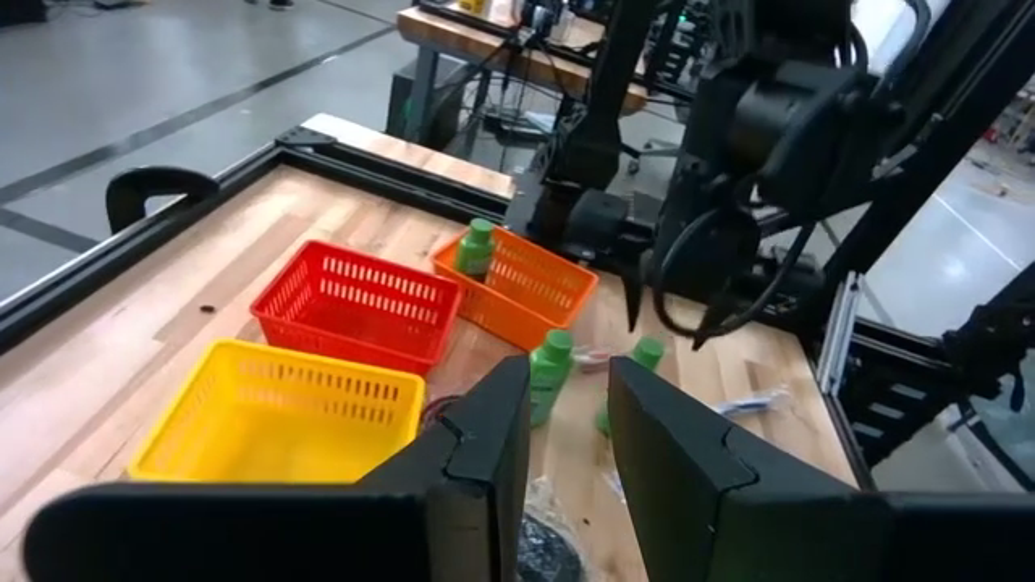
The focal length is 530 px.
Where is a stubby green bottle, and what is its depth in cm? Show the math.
Pixel: (476, 248)
Opposite edges: (467, 275), (486, 220)
Span in the image = sqrt((486 - 467)^2 + (275 - 220)^2) = 58 px
Real span: about 5.8 cm
Distance = focal length * real span / span in the image = 530 * 5.8 / 58 = 53.0 cm
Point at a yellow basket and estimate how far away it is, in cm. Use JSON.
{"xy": [282, 414], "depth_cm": 39.5}
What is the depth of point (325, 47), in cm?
355.1
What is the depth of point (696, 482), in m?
0.064
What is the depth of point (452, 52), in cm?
151.1
